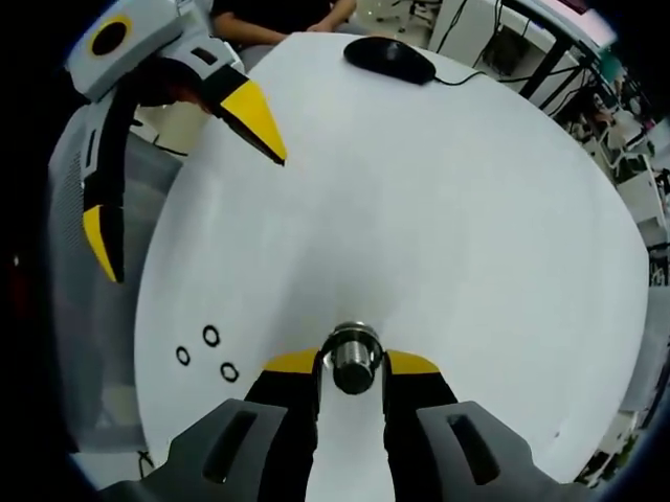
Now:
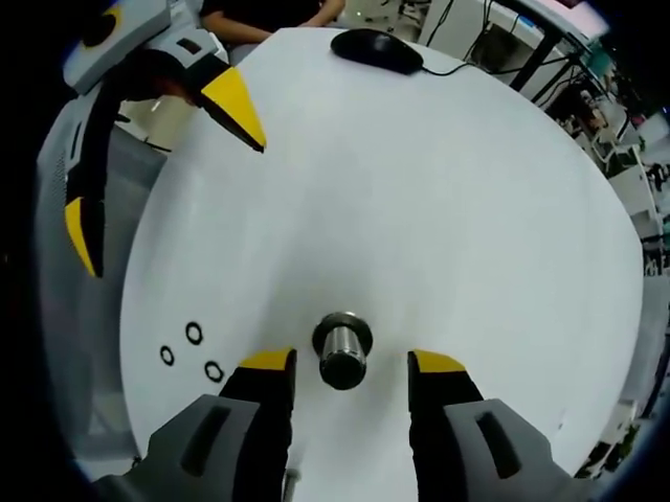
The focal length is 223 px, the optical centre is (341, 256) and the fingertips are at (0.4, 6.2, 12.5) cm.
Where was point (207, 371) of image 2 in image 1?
[223, 372]
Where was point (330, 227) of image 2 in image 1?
[343, 235]
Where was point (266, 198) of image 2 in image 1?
[283, 207]
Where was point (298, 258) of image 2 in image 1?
[311, 264]
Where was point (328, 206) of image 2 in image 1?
[341, 215]
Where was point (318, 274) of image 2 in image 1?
[331, 281]
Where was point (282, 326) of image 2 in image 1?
[295, 330]
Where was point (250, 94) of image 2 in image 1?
[270, 108]
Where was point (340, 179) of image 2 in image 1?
[354, 189]
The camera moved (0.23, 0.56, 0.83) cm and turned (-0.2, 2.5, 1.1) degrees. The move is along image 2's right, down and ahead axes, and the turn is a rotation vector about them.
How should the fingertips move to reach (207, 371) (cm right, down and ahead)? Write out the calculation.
Match in image 1: (223, 372)
Lens distortion: too large to triangulate
Depth ≈ 13.7 cm
Right of the camera ≈ -10.8 cm
Down from the camera ≈ 9.3 cm
From the fingertips = (right, down, depth) − fingertips = (-10.8, 9.3, 13.7) − (0.4, 6.2, 12.5) = (-11.2, 3.1, 1.2) cm
Between the fingers? no
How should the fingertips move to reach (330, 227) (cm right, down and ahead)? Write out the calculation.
Match in image 1: (343, 235)
Lens distortion: small
Corrected for the turn = (343, 235) rotated by (0.2, -2.5, -1.1) degrees = (333, 234)
Disparity in y = 234 − 227 = 7 px, too small to triangulate
Depth ≈ 15.4 cm
Right of the camera = (x − centre x) × depth ÷ focal length = (330 − 341) × 15.4 ÷ 223 = -0.8 cm
Down from the camera = (y − centre y) × depth ÷ focal length = (227 − 256) × 15.4 ÷ 223 = -2.0 cm
From the fingertips = (right, down, depth) − fingertips = (-0.8, -2.0, 15.4) − (0.4, 6.2, 12.5) = (-1.2, -8.2, 2.9) cm
Between the fingers? no
